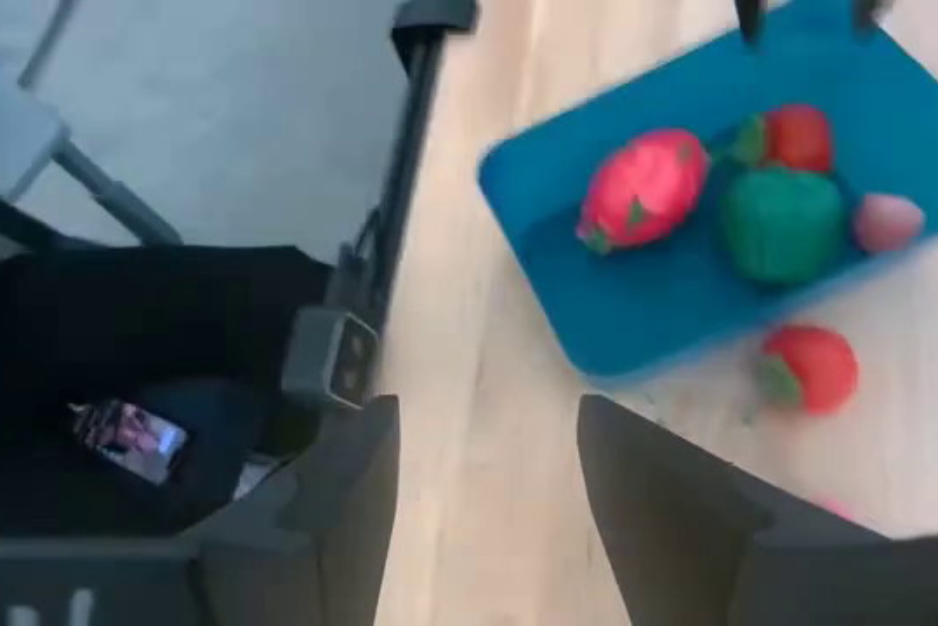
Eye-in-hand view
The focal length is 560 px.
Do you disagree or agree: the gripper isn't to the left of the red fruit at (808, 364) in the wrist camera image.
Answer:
Disagree
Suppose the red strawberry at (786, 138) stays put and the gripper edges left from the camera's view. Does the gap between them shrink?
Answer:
No
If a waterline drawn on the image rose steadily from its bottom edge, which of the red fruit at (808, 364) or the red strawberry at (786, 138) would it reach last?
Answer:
The red strawberry
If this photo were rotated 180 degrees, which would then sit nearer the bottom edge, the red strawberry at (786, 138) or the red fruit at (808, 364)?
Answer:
The red strawberry
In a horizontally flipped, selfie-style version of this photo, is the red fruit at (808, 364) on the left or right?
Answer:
Left
